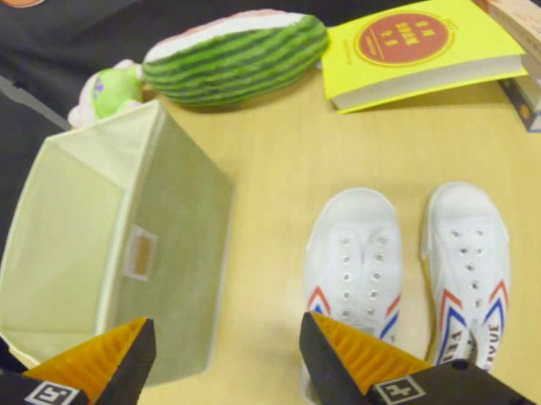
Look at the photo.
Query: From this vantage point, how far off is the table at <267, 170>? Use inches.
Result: 14.8in
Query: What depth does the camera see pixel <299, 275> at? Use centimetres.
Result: 30.2cm
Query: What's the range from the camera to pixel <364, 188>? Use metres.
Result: 0.303m
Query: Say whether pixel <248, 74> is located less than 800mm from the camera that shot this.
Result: yes
